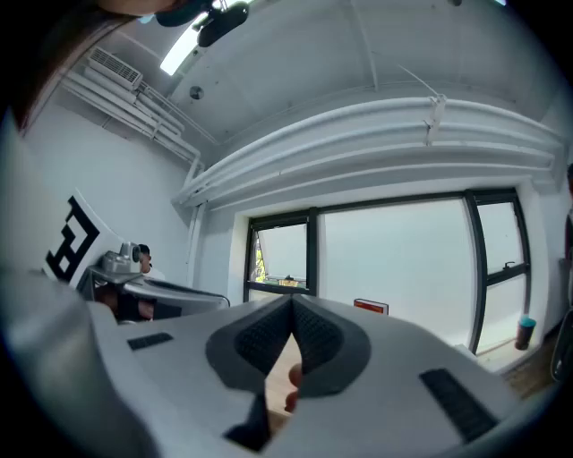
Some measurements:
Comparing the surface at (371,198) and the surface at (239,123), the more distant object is the surface at (239,123).
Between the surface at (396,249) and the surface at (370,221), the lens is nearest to the surface at (396,249).
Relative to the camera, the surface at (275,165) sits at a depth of 1.06 metres.
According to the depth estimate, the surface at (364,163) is 1.00 metres from the camera.
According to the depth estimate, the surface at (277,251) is 1.73 metres from the camera.
